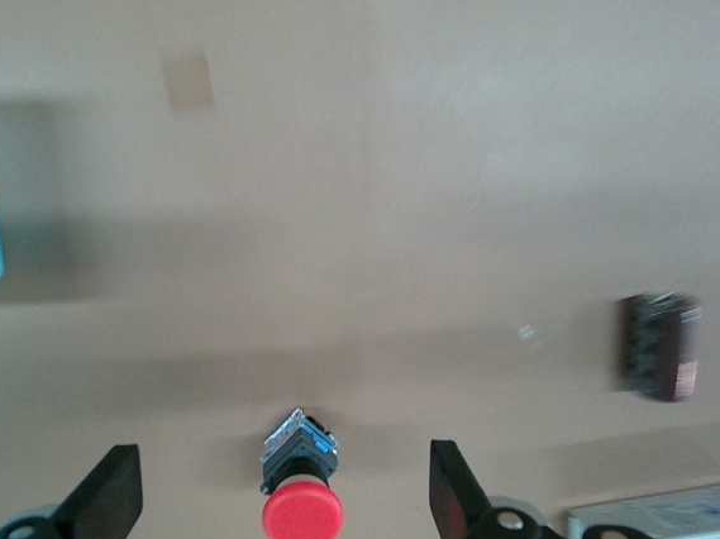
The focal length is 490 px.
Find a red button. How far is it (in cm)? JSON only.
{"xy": [303, 516], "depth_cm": 22.7}
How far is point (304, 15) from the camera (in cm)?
25.1
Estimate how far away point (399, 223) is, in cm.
27.7
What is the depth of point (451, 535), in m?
0.125
